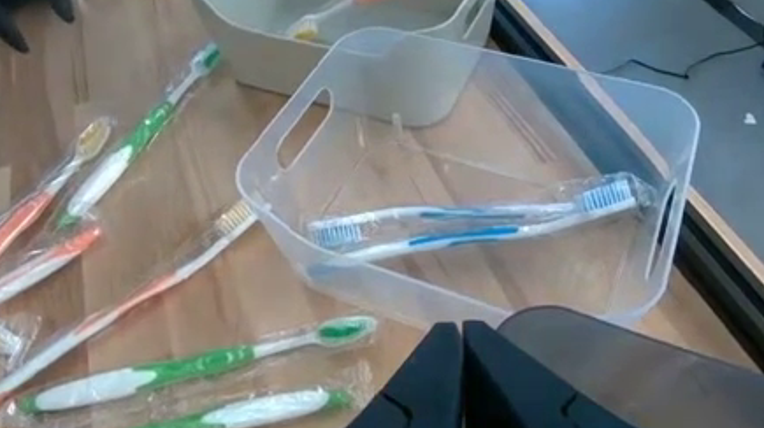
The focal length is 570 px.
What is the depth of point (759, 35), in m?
1.760
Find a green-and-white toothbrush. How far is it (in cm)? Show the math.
Location: (104, 386)
Endpoints: (18, 407), (377, 322)
Size in pixels = √((377 - 18)² + (407 - 322)²) = 369 px
Physical size ≈ 18.6 cm
Depth = focal length × physical size / size in pixels = 570 × 18.6 / 369 = 28.7 cm
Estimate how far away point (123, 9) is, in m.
0.497
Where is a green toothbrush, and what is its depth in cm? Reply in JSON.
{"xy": [115, 164], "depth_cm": 37.8}
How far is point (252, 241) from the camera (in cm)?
34.1
